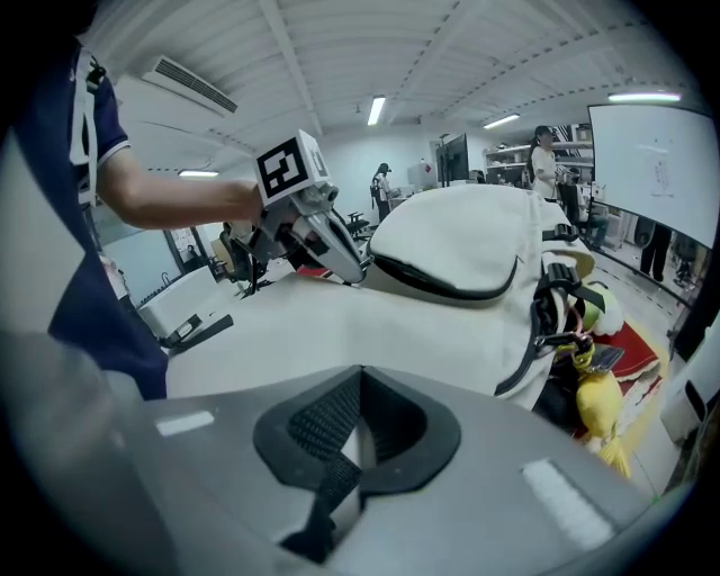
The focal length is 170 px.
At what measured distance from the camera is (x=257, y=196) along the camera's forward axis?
0.616 ft

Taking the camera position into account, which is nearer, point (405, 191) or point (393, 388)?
point (393, 388)

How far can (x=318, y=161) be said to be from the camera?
0.553 feet

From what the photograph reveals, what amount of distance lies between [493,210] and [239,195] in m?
0.389

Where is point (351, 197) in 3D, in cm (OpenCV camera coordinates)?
(-30.8, -206.2, 384.0)

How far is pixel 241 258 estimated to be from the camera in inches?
76.80

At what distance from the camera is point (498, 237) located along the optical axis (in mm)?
198

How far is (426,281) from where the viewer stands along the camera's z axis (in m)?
0.214

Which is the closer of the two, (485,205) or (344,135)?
(485,205)

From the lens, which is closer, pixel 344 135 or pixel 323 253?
pixel 323 253

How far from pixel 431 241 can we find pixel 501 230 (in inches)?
4.26

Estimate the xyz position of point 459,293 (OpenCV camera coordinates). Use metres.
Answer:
(0.116, 0.013, 0.189)

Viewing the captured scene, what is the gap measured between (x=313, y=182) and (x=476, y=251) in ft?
0.723

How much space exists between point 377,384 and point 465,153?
3038mm

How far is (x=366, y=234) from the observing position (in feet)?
11.884

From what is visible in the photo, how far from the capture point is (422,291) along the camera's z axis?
22.5 cm

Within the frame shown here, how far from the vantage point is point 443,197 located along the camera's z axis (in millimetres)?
301
